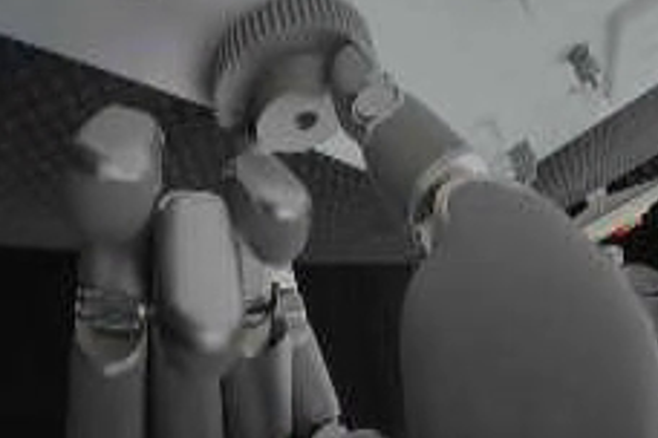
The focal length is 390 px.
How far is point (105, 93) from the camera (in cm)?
11.8
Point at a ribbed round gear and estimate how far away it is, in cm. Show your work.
Pixel: (292, 24)
Opposite edges: (210, 87), (353, 5)
Size in pixels = √((353 - 210)² + (87 - 5)²) = 165 px
Real size ≈ 5.1 cm
Distance from the camera = focal length · real size / size in pixels = 390 · 5.1 / 165 = 12.1 cm
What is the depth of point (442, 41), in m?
0.153
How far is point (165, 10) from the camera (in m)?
0.099
